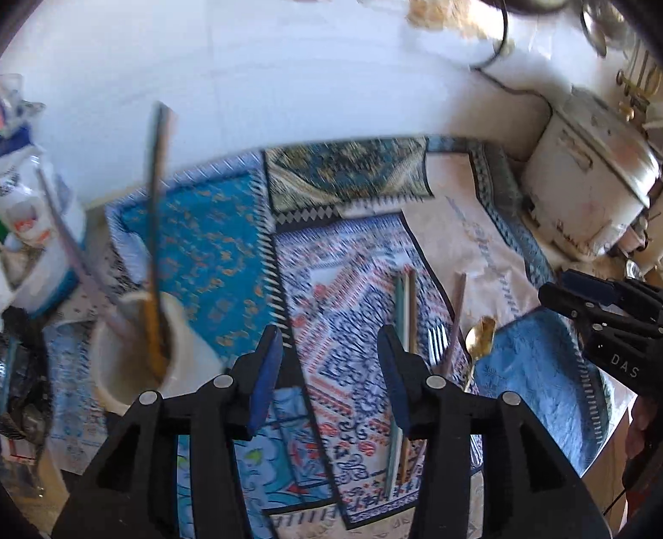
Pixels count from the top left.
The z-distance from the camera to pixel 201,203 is 12.6 in.
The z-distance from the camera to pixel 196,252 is 11.0 in.
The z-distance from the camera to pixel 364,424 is 8.0 in.
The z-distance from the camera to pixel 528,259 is 12.8 in.
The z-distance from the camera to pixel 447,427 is 2.2 in.
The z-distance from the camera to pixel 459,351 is 9.6 in.
